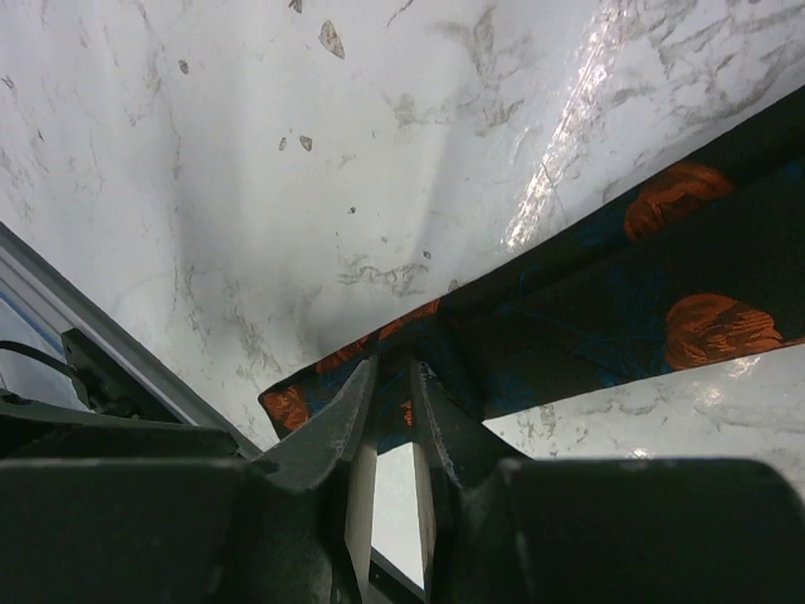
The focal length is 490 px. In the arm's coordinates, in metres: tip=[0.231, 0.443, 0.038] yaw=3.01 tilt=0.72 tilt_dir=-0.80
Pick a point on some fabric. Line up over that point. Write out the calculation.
Fabric: pixel (681, 277)
Where the gripper would land: (408, 360)
Error right in the picture ≈ 0.068 m
Error up in the picture ≈ 0.042 m
Picture right, in the arm's axes = (cos(yaw), sin(yaw)) = (cos(3.01), sin(3.01)) = (-0.991, 0.131)
Picture up, in the arm's axes = (-sin(yaw), cos(yaw)) = (-0.131, -0.991)
Move = error right × picture right + error up × picture up = 0.068 × (-0.991, 0.131) + 0.042 × (-0.131, -0.991) = (-0.073, -0.033) m
New position = tip + move = (0.231, 0.443) + (-0.073, -0.033) = (0.158, 0.410) m
Distance to move = √((-0.073)² + (-0.033)²) = 0.080 m
Lined up already (within 0.02 m)? 0.080 ≥ 0.02, so no
